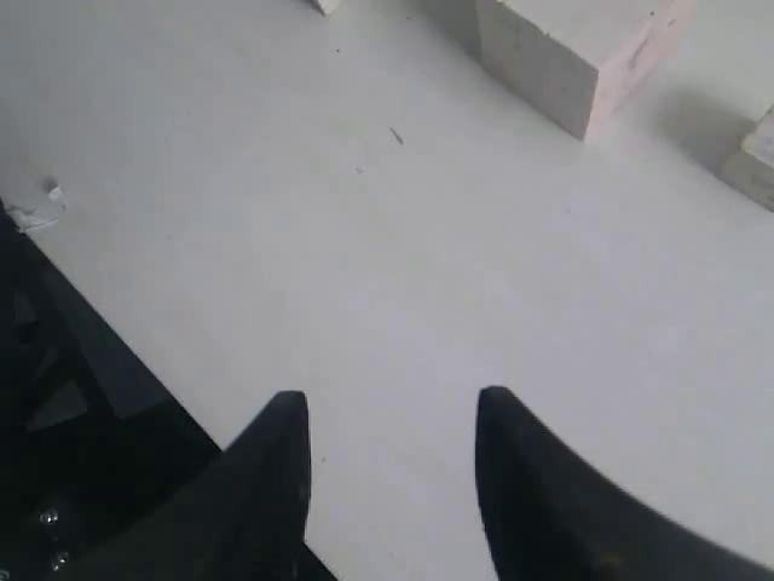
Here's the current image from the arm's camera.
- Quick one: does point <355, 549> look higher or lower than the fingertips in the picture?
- Lower
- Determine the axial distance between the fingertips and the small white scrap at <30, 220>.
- Approximately 32.0 cm
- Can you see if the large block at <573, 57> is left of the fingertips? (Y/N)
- N
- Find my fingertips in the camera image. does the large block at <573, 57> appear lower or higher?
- Higher
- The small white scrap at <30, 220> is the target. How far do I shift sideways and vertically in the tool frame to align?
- 25.3 cm left, 4.6 cm down
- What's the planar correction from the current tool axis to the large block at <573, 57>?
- 9.1 cm right, 6.7 cm up
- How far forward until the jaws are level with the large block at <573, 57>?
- Approximately 20.3 cm
